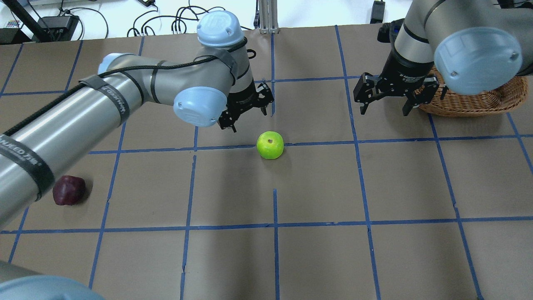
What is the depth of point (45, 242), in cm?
80.1
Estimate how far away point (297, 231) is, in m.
0.774
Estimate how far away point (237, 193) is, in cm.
82.9
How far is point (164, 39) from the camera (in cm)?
109.0
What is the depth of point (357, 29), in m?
1.054
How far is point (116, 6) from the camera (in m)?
1.298
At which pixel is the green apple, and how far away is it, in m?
(270, 145), 0.812 m
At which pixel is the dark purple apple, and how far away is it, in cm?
(68, 189), 79.2 cm
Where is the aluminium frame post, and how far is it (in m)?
(268, 22), 1.026 m
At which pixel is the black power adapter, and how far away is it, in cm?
(377, 12), 115.5 cm
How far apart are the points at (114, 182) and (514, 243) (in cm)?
109.9
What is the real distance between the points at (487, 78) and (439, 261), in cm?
56.3
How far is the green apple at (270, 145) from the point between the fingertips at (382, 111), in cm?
30.7
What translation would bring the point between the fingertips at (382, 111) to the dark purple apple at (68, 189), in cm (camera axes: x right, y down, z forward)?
-79.5, 19.3, 15.3
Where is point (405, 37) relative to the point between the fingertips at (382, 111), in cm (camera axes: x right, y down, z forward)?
-3.7, -9.1, -18.7
